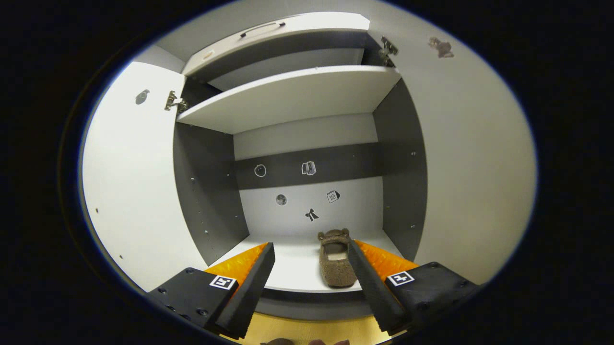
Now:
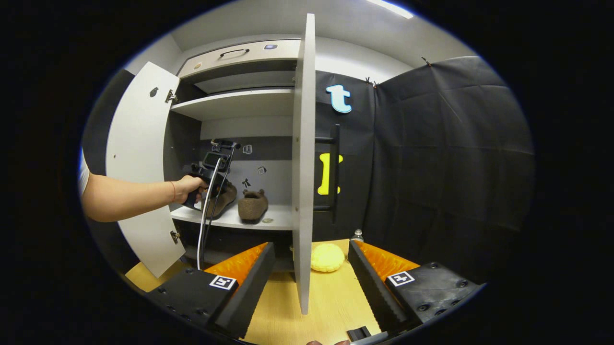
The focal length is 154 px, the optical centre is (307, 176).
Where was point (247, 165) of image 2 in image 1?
[311, 190]
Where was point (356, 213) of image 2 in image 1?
hidden
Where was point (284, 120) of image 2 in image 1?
[356, 120]
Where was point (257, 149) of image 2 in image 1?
[323, 166]
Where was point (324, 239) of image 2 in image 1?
hidden
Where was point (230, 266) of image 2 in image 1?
on the gripper
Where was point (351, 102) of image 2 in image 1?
hidden
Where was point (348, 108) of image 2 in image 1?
hidden
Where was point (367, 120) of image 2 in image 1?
hidden
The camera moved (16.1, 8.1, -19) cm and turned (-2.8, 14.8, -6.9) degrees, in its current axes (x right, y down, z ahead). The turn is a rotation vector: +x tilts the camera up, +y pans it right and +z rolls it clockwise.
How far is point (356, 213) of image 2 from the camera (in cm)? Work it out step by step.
Same point in image 1: hidden, so can't triangulate
Estimated depth ≈ 114.6 cm
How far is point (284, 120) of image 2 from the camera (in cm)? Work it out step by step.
Same point in image 1: (356, 120)
Lens distortion: too large to triangulate
Estimated depth ≈ 66.9 cm
